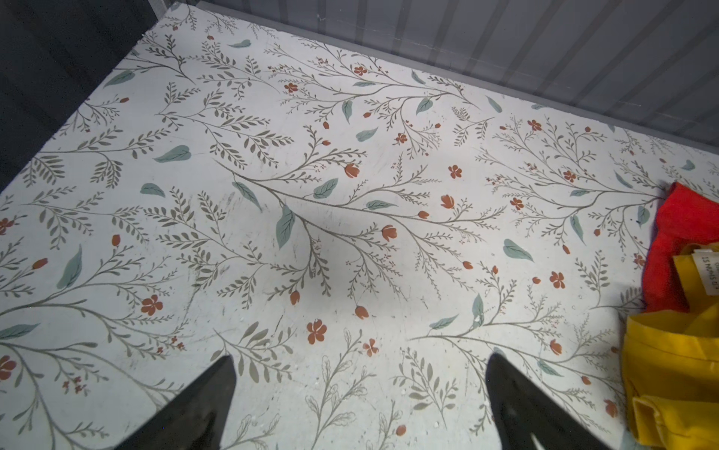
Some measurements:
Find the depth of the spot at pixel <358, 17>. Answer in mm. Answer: 352 mm
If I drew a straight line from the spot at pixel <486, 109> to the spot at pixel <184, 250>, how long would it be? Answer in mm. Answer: 372 mm
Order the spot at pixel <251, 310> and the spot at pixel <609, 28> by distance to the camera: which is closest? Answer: the spot at pixel <251, 310>
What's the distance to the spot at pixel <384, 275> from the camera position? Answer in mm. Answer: 228 mm
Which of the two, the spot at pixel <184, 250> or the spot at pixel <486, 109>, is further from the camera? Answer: the spot at pixel <486, 109>
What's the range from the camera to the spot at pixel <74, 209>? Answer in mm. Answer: 215 mm
